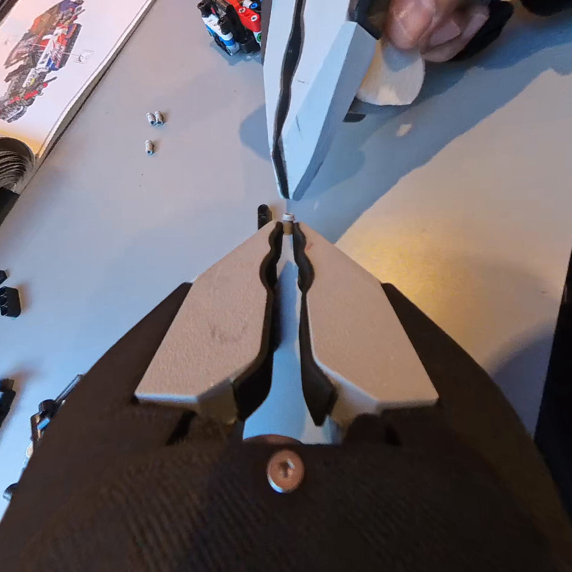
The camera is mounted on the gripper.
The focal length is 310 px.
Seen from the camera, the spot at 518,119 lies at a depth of 7 in.
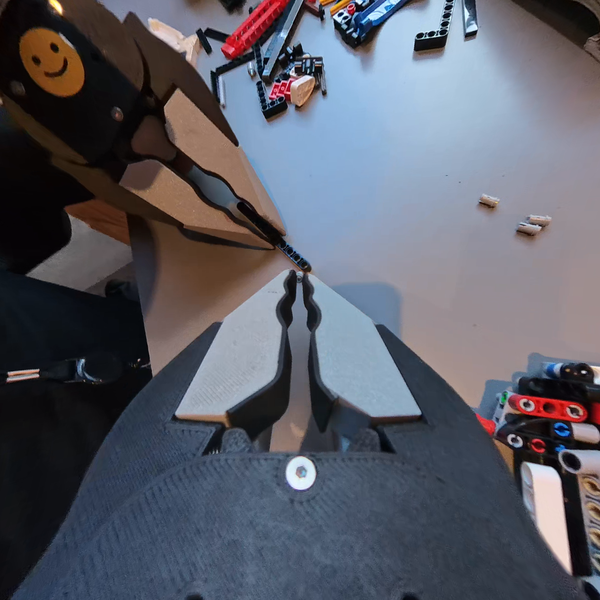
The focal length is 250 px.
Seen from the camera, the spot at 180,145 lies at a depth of 6 in.
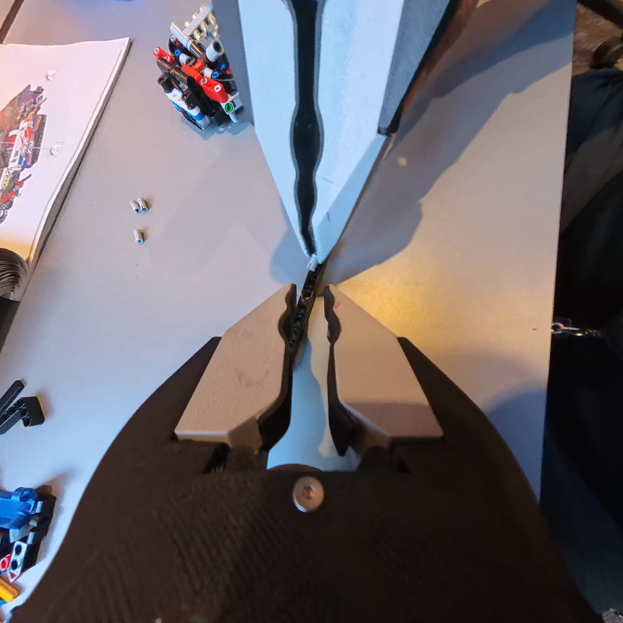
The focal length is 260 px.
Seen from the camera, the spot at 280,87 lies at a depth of 4 in.
